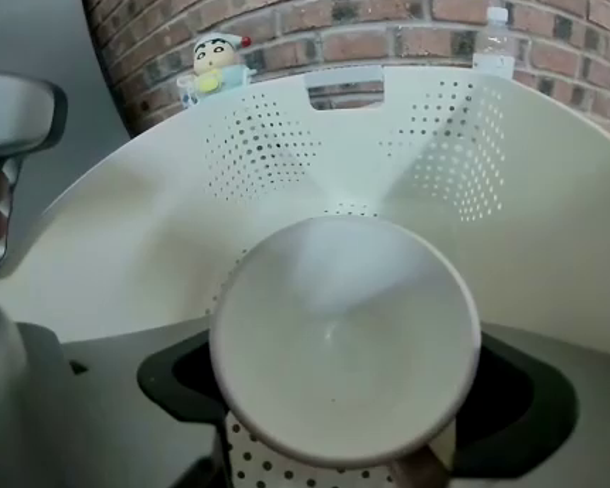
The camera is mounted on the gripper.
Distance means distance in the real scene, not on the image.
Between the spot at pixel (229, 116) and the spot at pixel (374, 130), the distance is 14.7 cm.
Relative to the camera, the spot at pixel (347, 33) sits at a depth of 23.8 cm.
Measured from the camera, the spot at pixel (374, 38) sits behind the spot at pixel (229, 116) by 3.6 cm.
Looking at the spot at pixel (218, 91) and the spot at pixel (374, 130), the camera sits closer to the spot at pixel (374, 130).
